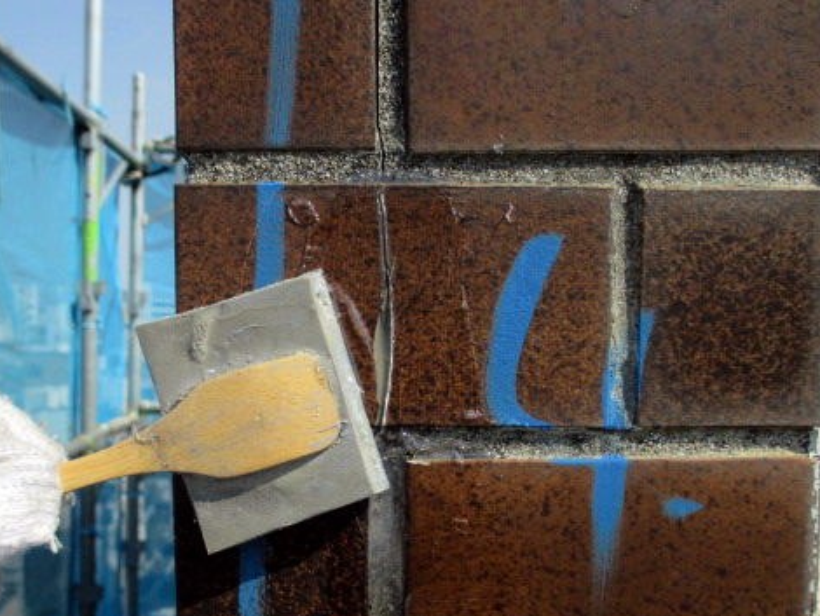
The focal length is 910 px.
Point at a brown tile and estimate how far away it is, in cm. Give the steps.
Position in the image: (431, 288)
Edges: (177, 215), (609, 341)
Apparent size = sqrt((609 - 177)^2 + (341 - 215)^2) = 450 px
Actual size: about 10.9 cm
Depth = focal length * actual size / apparent size = 910 * 10.9 / 450 = 22.0 cm
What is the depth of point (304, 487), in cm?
21.3
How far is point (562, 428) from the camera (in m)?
0.224
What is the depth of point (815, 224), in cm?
22.1
